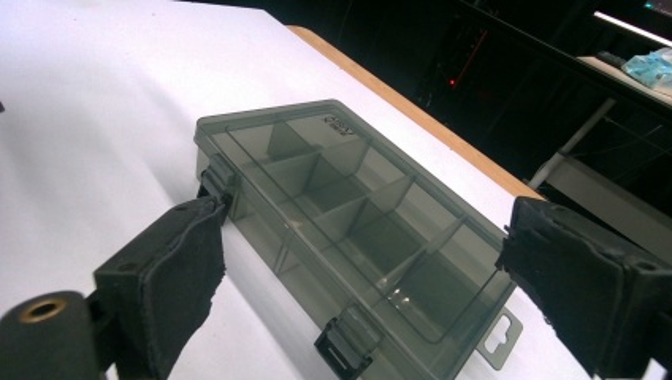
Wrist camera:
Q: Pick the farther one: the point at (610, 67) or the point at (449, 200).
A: The point at (610, 67).
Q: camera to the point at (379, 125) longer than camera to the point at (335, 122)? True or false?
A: True.
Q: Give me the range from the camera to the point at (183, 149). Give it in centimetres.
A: Around 26.2 cm.
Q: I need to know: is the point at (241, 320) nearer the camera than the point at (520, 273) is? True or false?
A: False.
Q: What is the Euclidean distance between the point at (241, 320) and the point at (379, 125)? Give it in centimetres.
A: Around 28.7 cm.
